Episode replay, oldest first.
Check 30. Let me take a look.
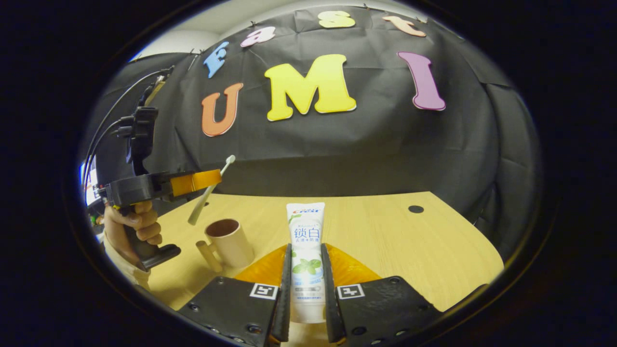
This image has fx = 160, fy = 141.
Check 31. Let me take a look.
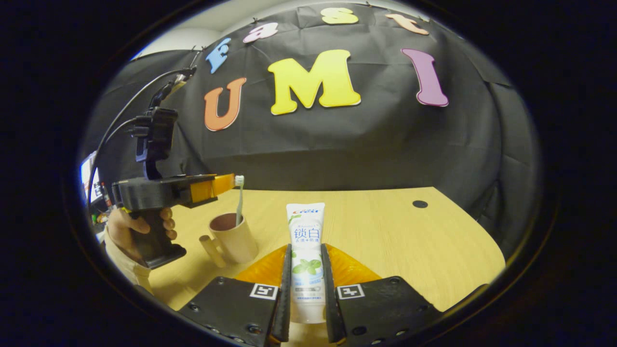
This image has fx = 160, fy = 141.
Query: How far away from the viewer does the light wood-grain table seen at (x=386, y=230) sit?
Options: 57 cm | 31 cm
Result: 31 cm
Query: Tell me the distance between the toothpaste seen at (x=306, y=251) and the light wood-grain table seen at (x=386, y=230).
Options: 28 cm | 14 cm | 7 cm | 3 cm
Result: 28 cm
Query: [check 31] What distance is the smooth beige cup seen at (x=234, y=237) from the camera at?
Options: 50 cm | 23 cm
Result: 23 cm
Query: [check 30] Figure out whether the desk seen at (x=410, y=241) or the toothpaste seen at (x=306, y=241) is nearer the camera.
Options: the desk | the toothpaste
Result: the toothpaste
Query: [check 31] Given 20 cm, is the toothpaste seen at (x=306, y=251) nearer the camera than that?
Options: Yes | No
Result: Yes
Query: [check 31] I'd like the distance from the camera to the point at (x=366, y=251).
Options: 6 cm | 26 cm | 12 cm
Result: 26 cm
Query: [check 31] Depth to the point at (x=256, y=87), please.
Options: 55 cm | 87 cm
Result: 55 cm
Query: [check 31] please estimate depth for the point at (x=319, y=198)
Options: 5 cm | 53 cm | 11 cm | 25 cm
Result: 53 cm
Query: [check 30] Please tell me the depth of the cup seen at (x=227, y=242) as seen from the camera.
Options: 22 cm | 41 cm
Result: 22 cm
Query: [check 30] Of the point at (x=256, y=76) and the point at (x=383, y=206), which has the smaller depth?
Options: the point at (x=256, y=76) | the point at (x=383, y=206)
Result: the point at (x=383, y=206)
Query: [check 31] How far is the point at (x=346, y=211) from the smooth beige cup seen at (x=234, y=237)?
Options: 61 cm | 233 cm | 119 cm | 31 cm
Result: 31 cm
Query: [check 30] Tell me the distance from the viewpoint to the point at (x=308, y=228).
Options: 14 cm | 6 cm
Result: 14 cm
